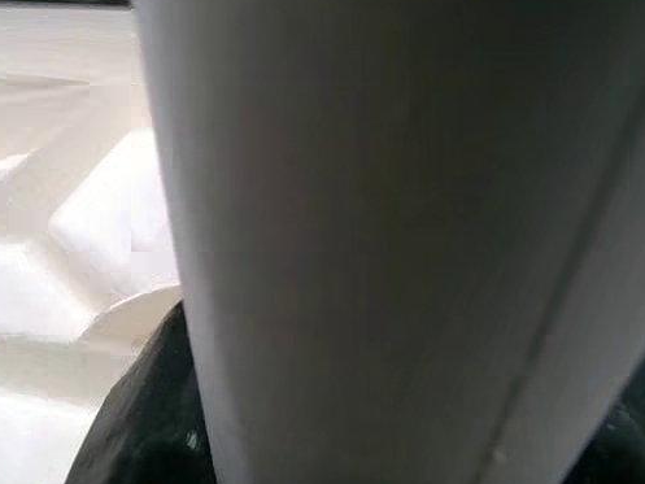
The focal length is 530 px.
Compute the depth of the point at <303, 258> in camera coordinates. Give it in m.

0.054 meters.

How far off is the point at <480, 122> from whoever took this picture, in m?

0.045 meters.

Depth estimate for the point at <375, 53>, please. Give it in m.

0.044 meters.

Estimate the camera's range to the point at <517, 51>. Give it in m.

0.043 meters.

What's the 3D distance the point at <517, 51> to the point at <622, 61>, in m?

0.009 meters.

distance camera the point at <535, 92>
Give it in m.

0.044 meters.

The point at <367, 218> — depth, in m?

0.050 meters.

